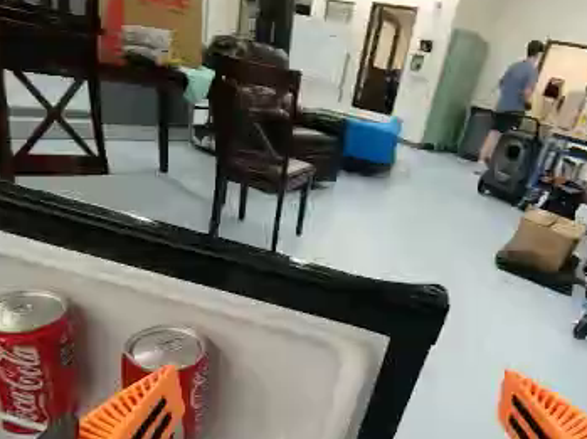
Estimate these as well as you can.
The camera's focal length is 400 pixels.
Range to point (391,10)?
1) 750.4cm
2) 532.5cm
1
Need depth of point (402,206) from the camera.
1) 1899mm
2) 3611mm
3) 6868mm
2
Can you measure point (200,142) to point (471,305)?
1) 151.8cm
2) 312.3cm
2
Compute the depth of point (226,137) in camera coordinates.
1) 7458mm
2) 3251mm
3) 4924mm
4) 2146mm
4
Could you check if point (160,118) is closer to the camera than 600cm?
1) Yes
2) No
1
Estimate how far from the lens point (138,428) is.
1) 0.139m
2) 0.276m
1
